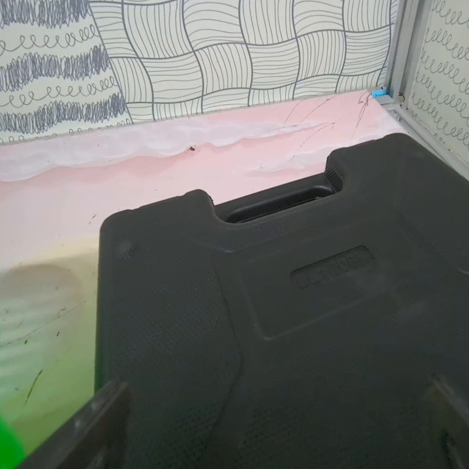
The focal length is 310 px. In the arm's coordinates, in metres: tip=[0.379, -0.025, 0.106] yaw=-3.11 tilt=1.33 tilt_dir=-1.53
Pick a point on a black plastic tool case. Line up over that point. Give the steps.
Black plastic tool case: pixel (288, 307)
Spot straight below the gripper: (278, 422)
Gap right in the image ≈ 0.004 m
Gap up in the image ≈ 0.043 m
Image right, in the arm's axes = (cos(yaw), sin(yaw)) = (cos(-3.11), sin(-3.11)) = (-1.000, -0.032)
Image up, in the arm's axes = (-sin(yaw), cos(yaw)) = (0.032, -1.000)
Move = gap right × image right + gap up × image up = 0.004 × (-1.000, -0.032) + 0.043 × (0.032, -1.000) = (-0.003, -0.043) m
New position = tip + move = (0.379, -0.025) + (-0.003, -0.043) = (0.376, -0.068) m
Distance to move = √((-0.003)² + (-0.043)²) = 0.043 m
Lined up before moving (within 0.02 m)? 0.043 ≥ 0.02, so no
